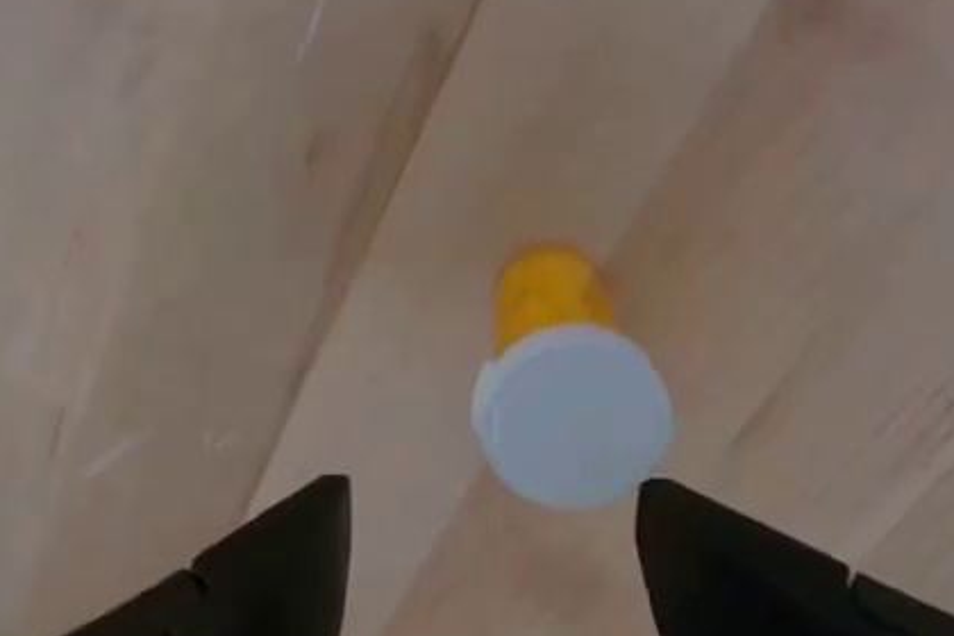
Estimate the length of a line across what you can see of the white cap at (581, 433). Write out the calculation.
True span ≈ 2.8 cm
Endpoints: (532, 335), (613, 497)
Span in pixels = √((613 − 532)² + (497 − 335)²) = 181 px
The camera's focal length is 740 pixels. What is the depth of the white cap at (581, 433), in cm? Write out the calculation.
Distance from the camera = focal length × true span ÷ span in pixels = 740 × 2.8 ÷ 181 = 11.4 cm
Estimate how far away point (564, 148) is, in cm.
16.2
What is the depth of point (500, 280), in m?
0.170
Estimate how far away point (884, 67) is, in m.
0.154
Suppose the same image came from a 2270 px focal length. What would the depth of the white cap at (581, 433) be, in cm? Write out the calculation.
Distance from the camera = focal length × true span ÷ span in pixels = 2270 × 2.8 ÷ 181 = 35.1 cm
